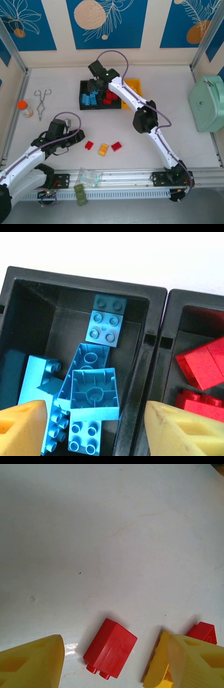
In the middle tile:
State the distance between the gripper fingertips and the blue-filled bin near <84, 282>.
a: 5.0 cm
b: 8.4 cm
b: 8.4 cm
